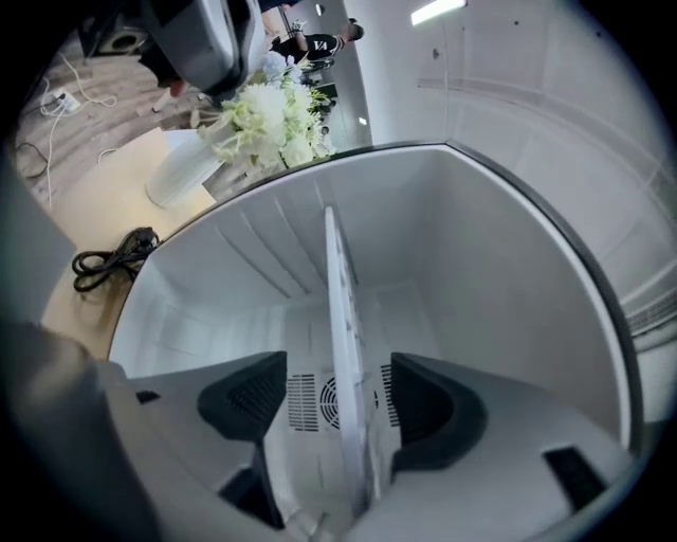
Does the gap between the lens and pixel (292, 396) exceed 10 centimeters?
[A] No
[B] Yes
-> [B]
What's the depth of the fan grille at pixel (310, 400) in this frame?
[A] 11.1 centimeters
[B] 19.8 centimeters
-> [B]
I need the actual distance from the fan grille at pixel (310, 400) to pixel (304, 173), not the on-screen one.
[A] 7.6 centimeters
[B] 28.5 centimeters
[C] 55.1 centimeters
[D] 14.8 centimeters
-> [B]
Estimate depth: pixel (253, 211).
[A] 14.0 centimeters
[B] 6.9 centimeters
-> [A]
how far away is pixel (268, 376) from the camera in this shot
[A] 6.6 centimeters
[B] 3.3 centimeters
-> [A]
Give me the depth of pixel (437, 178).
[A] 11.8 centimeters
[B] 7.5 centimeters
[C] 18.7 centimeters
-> [A]
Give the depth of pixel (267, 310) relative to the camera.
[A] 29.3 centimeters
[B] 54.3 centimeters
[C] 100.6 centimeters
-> [A]
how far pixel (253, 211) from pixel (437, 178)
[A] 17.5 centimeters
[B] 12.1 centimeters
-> [A]
